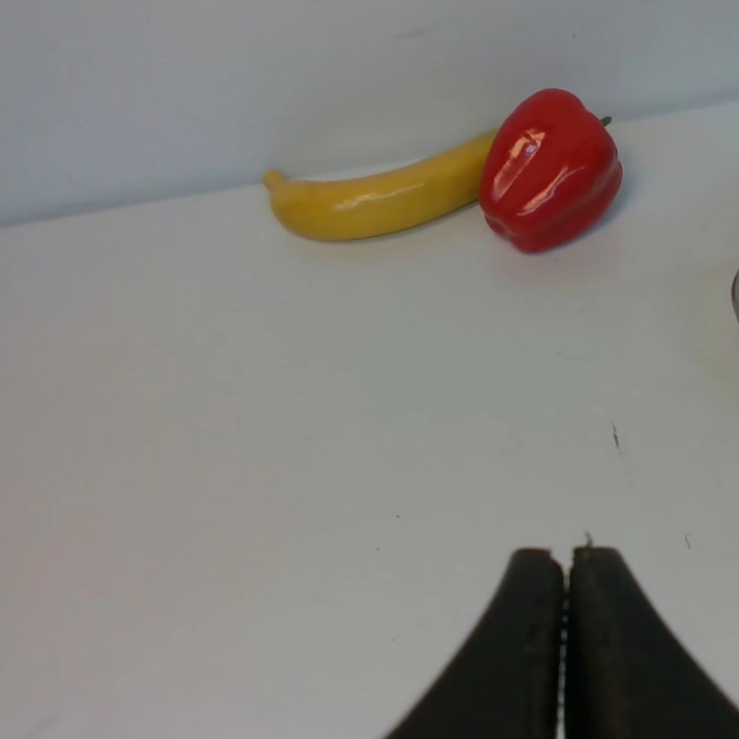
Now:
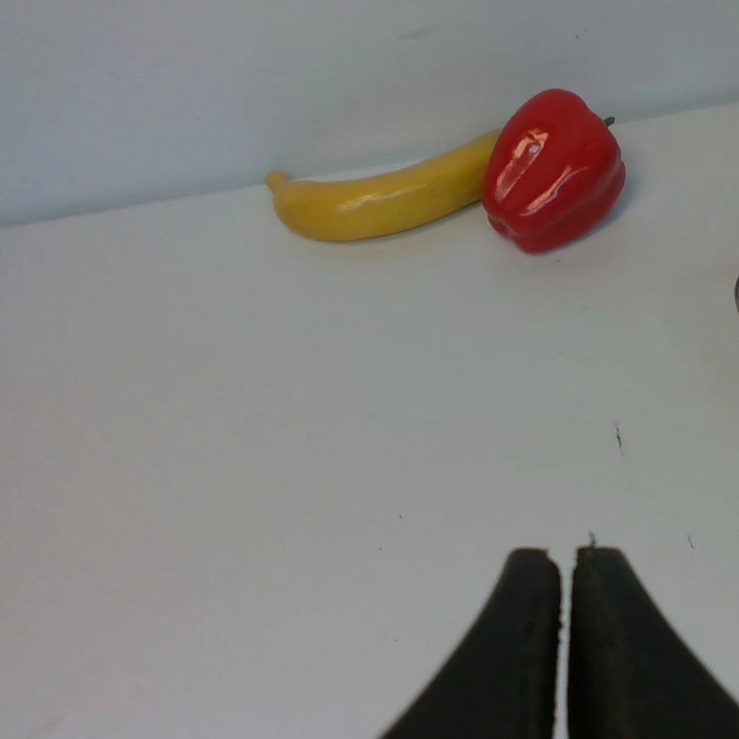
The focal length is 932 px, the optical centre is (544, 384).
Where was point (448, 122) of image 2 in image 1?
[445, 122]
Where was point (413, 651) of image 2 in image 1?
[408, 651]
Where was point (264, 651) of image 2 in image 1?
[259, 651]
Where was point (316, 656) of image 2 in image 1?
[311, 656]
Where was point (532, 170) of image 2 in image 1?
[529, 169]
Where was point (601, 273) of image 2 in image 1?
[598, 273]
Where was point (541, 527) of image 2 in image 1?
[537, 527]
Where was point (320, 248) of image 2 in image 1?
[317, 248]
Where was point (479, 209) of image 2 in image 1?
[476, 209]
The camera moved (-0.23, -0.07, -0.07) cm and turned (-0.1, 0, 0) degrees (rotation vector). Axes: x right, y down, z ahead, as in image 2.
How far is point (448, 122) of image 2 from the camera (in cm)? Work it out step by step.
Same point in image 1: (445, 122)
Lens distortion: small
With the camera's turn undone = (445, 122) rotated by (0.1, 0, 0) degrees = (445, 120)
Disparity in x = 445 - 448 = -3 px, too small to triangulate
Depth ≈ 62.8 cm
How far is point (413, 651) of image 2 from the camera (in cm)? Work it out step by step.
Same point in image 1: (408, 651)
Lens distortion: small
With the camera's turn undone = (408, 651) rotated by (0.1, 0, 0) degrees = (408, 649)
Disparity in x = 408 - 413 = -5 px, too small to triangulate
Depth ≈ 42.2 cm
